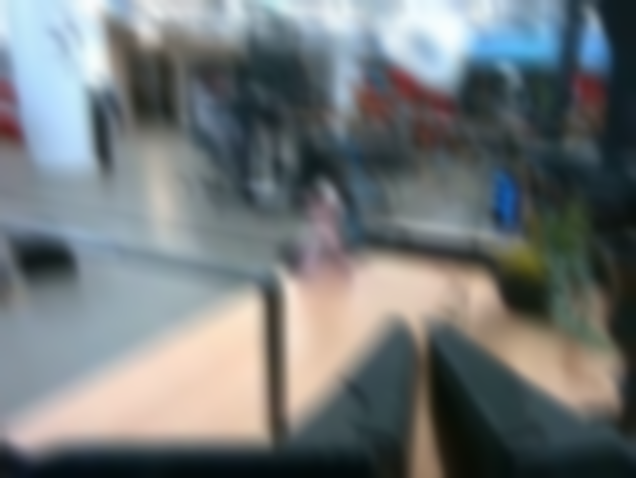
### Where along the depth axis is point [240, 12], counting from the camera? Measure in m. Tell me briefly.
About 4.65 metres.

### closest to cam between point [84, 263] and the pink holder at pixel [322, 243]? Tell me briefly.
Pretty sure it's the pink holder at pixel [322, 243].

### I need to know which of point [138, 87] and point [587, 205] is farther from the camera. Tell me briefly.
point [138, 87]

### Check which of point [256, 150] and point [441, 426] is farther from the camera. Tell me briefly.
Point [256, 150] is more distant.

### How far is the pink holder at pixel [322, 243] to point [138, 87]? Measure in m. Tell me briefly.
approx 5.13 metres

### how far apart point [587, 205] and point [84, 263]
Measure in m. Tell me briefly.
Best guess: 2.91 metres.

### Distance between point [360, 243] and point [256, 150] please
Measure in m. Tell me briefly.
My estimate is 3.06 metres.

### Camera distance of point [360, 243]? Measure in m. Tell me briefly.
Estimated at 0.86 metres.

